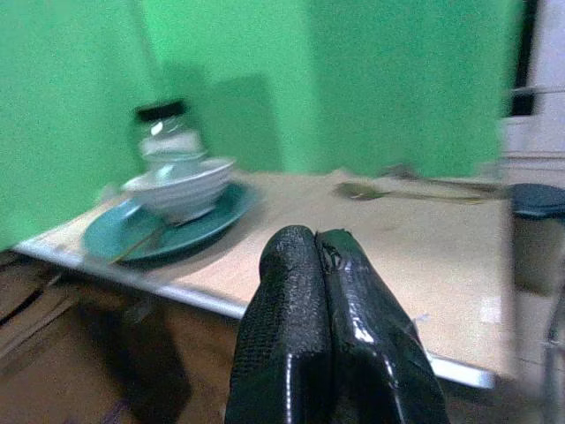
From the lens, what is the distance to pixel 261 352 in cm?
6.1

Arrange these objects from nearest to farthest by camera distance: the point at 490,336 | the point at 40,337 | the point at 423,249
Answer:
the point at 490,336 < the point at 423,249 < the point at 40,337

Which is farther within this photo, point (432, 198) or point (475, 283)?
point (432, 198)

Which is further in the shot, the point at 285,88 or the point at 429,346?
the point at 285,88

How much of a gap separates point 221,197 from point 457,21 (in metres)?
0.384

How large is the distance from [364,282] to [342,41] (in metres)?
0.500

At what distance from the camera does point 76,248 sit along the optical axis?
51.0 centimetres

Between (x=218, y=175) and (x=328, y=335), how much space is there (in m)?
0.429

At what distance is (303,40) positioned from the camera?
518 millimetres

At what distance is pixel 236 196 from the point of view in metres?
0.524

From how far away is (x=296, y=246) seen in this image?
3.17 inches

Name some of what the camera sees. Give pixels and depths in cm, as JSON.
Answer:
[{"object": "white ribbed bowl", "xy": [181, 186], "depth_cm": 44.7}, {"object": "black lid", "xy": [161, 111], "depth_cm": 61.4}, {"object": "round teal plate", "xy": [169, 230], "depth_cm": 49.0}]

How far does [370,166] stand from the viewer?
0.557 m

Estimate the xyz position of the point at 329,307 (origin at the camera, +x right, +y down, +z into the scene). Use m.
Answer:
(0.009, 0.017, 0.066)

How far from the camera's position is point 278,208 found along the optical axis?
0.509 meters

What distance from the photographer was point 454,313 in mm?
271

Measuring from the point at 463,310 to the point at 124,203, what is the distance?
47.4 cm

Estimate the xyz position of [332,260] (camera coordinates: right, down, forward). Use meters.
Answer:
(0.010, 0.009, 0.075)
